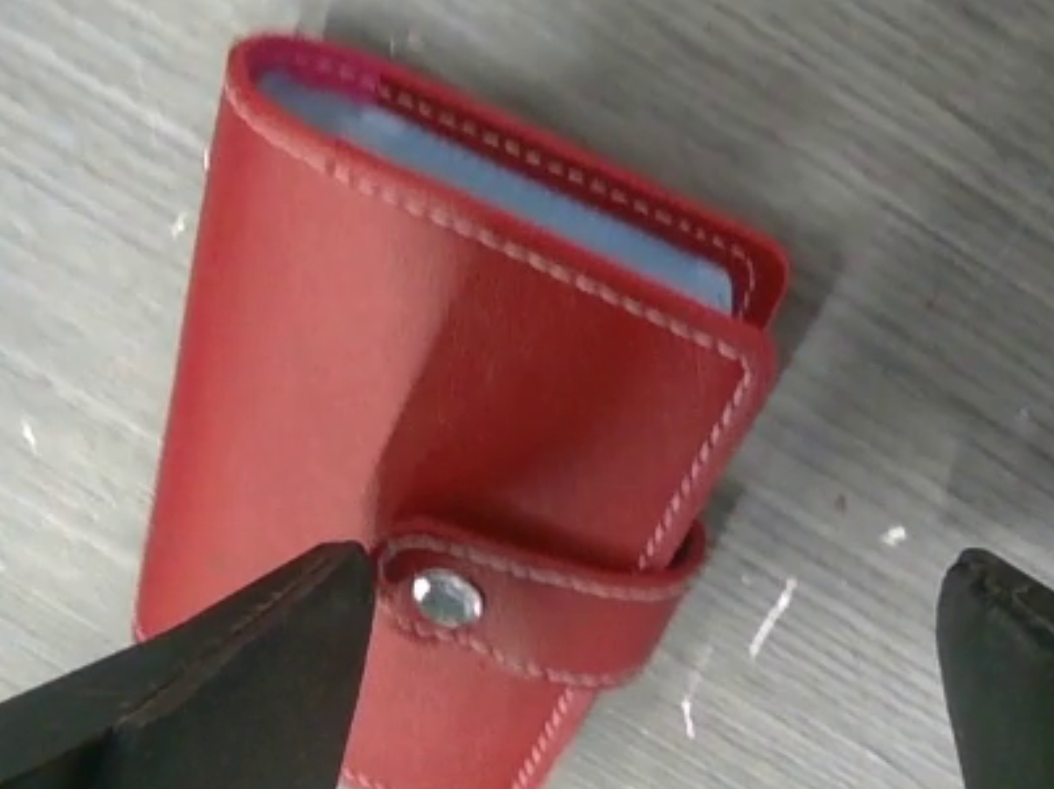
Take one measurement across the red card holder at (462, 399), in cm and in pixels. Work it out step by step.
Physical span ≈ 7.4 cm
Opposite edges: (181, 341), (696, 569)
Span in the image = sqrt((696 - 181)^2 + (569 - 341)^2) = 563 px
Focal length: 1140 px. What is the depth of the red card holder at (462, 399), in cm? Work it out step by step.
Distance from the camera = focal length * physical span / span in the image = 1140 * 7.4 / 563 = 15.0 cm
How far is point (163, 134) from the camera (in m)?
0.158
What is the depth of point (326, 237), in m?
0.131
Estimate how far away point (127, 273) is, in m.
0.171
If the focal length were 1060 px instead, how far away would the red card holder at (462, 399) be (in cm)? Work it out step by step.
Distance from the camera = focal length * physical span / span in the image = 1060 * 7.4 / 563 = 13.9 cm
